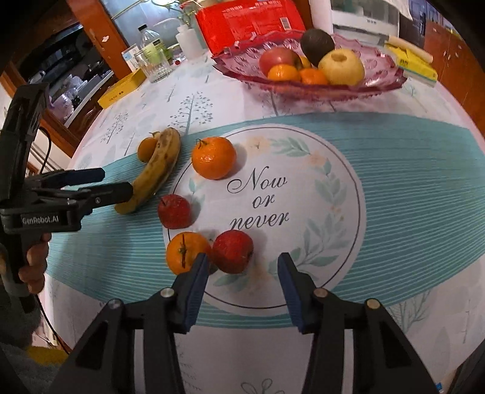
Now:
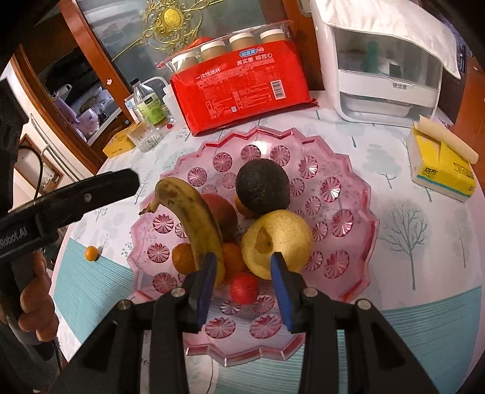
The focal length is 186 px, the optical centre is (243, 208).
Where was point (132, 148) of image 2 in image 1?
[137, 86]
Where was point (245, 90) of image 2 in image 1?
[262, 22]
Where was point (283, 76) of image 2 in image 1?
[288, 15]
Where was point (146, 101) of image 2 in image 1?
[154, 43]
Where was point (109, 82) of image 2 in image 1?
[105, 39]
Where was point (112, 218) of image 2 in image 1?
[136, 125]
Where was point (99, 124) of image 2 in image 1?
[74, 107]
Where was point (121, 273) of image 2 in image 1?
hidden
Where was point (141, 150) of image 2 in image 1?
[152, 81]
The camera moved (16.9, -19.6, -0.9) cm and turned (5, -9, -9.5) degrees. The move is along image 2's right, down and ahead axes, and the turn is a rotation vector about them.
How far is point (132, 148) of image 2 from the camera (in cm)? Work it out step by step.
Same point in image 1: (137, 86)
Lens distortion: too large to triangulate
Depth by eye: about 52.5 cm
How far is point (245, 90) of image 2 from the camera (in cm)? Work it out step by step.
Same point in image 1: (262, 22)
Lens distortion: too large to triangulate
Depth by eye: about 32.2 cm
